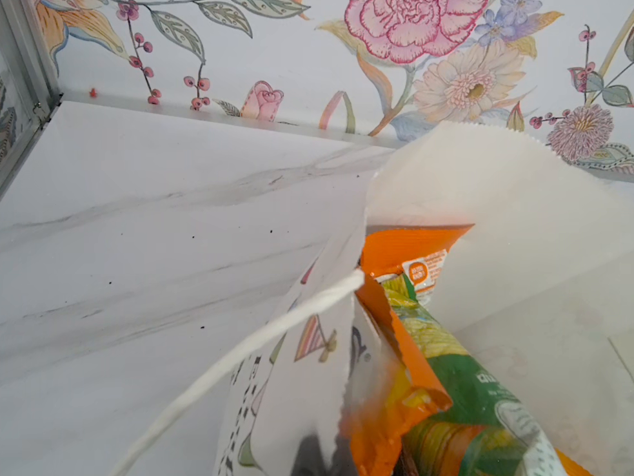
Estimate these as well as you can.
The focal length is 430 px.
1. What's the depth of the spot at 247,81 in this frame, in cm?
Roughly 54.3 centimetres.
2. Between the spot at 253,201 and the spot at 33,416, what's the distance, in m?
The distance is about 0.262 metres.
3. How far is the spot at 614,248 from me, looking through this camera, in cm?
That's 21.4 centimetres.
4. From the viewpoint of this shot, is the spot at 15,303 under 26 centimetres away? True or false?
false
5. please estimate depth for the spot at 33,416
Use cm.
Roughly 33.5 centimetres.
